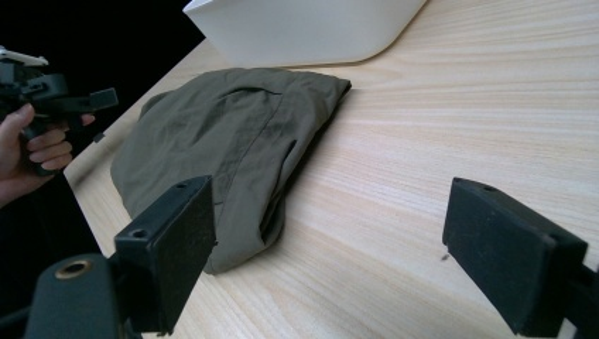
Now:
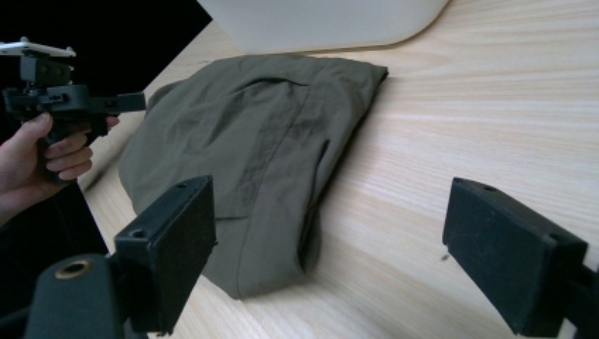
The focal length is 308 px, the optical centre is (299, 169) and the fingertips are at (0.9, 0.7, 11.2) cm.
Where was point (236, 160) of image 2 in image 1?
[215, 155]
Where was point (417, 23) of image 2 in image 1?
[380, 44]
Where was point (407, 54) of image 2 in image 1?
[369, 70]
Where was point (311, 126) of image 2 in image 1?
[282, 128]
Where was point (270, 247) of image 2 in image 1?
[238, 226]
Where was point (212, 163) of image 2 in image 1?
[194, 158]
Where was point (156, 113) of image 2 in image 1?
[148, 118]
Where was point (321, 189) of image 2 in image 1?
[286, 181]
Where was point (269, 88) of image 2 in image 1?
[248, 96]
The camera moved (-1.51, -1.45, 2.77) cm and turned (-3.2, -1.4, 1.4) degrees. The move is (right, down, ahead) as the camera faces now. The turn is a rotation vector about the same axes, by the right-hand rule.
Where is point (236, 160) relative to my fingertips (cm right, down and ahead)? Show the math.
Same point in image 1: (215, 155)
Lens distortion: small
Corrected for the turn = (215, 155) rotated by (3.2, 1.4, -1.4) degrees = (222, 140)
Shift in y = 140 − 160 = -20 px
Pixels from centre = 140 − 169 = -29 px
Depth = (focal length × move down − pixels from centre × move ahead) ÷ shift = (308 × (-1.45) − (-29) × 2.77) ÷ (-20) = (-446.6 − (-80.33)) ÷ (-20) = -366.27 ÷ (-20) = 18.3 cm
Right of the camera = (x − centre x) × depth ÷ focal length = (236 − 299) × 18.3 ÷ 308 = -3.7 cm
Down from the camera = (y − centre y) × depth ÷ focal length = (160 − 169) × 18.3 ÷ 308 = -0.5 cm
From the fingertips = (right, down, depth) − fingertips = (-3.7, -0.5, 18.3) − (0.9, 0.7, 11.2) = (-4.6, -1.2, 7.1) cm
If I closed now, would that point be between the fingertips? no
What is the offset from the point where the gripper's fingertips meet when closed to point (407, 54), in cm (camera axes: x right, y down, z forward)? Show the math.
Same point in image 1: (369, 70)
Lens distortion: small
Corrected for the turn = (369, 70) rotated by (3.2, 1.4, -1.4) degrees = (376, 48)
Shift in x = 376 − 407 = -31 px
Pixels from centre = 376 − 299 = 77 px
Depth = (focal length × move right − pixels from centre × move ahead) ÷ shift = (308 × (-1.51) − 77 × 2.77) ÷ (-31) = (-465.08 − 213.29) ÷ (-31) = -678.37 ÷ (-31) = 21.9 cm
Right of the camera = (x − centre x) × depth ÷ focal length = (407 − 299) × 21.9 ÷ 308 = 7.7 cm
Down from the camera = (y − centre y) × depth ÷ focal length = (54 − 169) × 21.9 ÷ 308 = -8.2 cm
From the fingertips = (right, down, depth) − fingertips = (7.7, -8.2, 21.9) − (0.9, 0.7, 11.2) = (6.8, -8.9, 10.7) cm
If I closed now, would that point be between the fingertips? no
